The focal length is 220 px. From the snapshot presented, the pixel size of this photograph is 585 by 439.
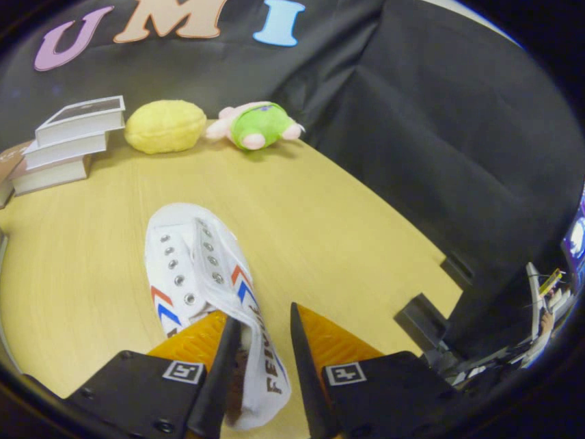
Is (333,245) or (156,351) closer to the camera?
(156,351)

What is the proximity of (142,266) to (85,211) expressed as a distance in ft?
0.481

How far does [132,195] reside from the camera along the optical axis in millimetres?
257

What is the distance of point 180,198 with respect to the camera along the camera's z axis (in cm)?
28.0

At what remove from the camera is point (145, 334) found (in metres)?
0.136

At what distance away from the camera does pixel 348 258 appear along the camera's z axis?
0.274 m

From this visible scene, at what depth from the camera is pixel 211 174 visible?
0.343m

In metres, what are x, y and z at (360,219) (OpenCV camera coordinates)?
(0.109, -0.001, 0.347)

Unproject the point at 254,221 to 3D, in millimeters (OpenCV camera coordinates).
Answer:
(-48, 3, 283)

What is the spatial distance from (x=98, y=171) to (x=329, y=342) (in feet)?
1.416

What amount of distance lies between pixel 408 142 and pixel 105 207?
0.881 metres

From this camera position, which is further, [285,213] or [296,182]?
[296,182]

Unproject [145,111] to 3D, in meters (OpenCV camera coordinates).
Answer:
(-0.262, -0.230, 0.296)

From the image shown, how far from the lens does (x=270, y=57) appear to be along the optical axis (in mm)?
569

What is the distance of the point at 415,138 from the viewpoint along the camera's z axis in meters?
0.672

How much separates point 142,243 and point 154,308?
91mm

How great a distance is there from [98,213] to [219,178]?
0.197 metres

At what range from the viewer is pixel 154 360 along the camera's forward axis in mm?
59

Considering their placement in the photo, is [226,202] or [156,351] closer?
[156,351]

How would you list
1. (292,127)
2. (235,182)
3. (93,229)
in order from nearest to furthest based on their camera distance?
(93,229) < (235,182) < (292,127)

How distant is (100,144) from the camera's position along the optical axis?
24.0 cm

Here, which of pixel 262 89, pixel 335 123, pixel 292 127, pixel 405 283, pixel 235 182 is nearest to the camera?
pixel 405 283

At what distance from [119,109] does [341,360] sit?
0.439 metres
